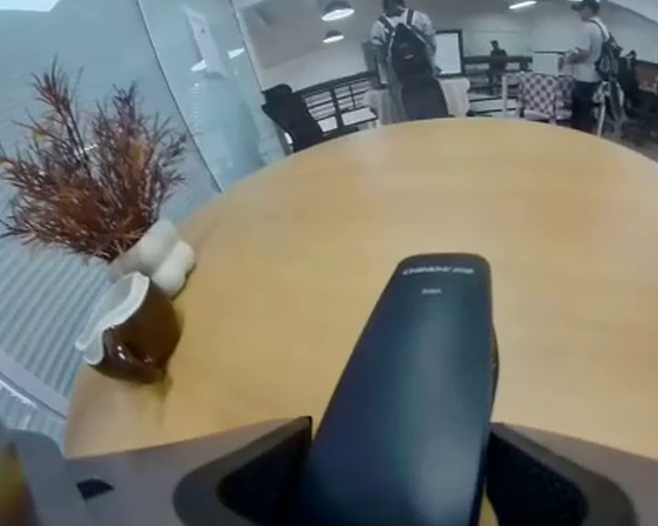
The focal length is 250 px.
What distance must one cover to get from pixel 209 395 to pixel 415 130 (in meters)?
0.67

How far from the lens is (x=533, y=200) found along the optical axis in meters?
0.24

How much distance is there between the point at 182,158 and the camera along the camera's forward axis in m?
1.01

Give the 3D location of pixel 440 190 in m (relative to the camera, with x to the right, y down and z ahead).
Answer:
(0.150, -0.105, 0.323)

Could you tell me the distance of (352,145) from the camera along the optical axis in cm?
63.6

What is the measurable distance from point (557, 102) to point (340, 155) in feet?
9.27

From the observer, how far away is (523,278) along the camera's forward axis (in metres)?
0.17

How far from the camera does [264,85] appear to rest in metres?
2.65

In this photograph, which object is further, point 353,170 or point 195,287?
point 353,170

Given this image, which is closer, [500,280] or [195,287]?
[500,280]

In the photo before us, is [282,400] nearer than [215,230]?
Yes

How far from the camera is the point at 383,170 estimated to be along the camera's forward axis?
44.0 centimetres

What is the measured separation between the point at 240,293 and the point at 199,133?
1.22 metres

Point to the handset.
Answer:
(420,370)

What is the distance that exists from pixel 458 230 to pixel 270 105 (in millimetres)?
2646

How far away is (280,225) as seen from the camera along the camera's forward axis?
0.41m

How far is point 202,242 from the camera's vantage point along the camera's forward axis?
499mm

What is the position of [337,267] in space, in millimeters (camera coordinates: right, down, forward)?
(8, 4, 268)
